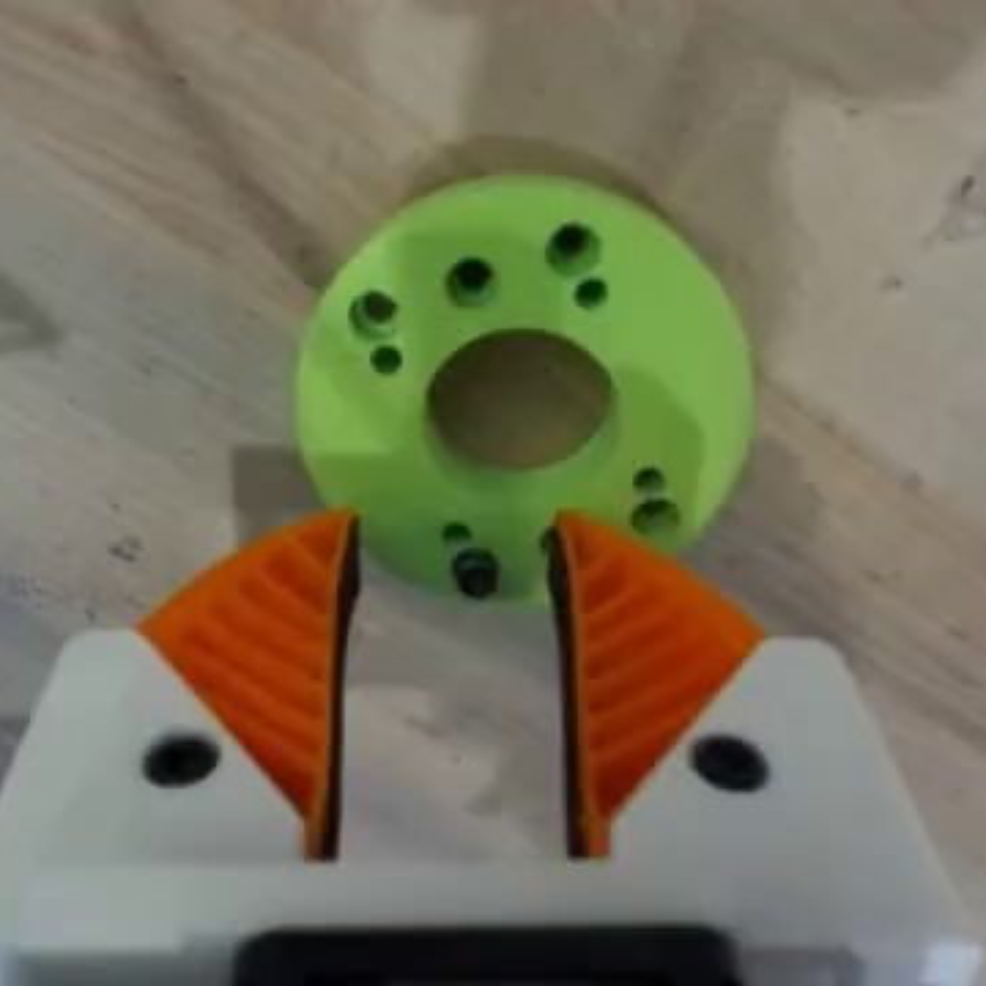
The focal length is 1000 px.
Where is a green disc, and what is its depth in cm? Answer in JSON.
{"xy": [513, 256], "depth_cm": 16.9}
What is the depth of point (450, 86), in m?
0.177
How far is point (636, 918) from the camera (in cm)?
9.3
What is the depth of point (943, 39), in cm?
16.8
